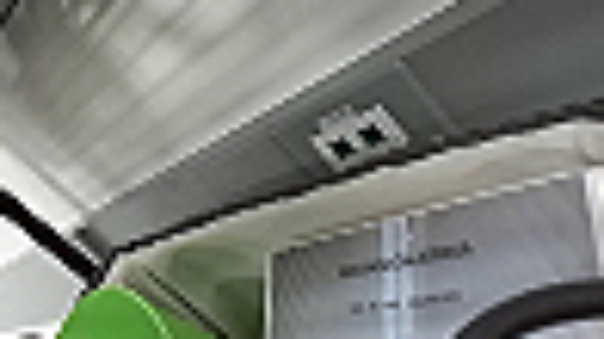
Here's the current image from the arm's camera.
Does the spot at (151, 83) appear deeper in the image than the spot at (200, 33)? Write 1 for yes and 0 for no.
1
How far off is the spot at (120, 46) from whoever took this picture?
Approximately 0.473 m.
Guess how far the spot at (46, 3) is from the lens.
Approximately 0.478 m.
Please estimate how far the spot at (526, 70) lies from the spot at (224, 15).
Approximately 0.222 m.
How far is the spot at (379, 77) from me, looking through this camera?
Approximately 0.313 m.
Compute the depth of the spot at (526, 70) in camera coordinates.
Approximately 0.269 m.
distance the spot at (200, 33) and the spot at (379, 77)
Approximately 0.172 m.
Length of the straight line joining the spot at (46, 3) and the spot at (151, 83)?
Approximately 0.116 m.
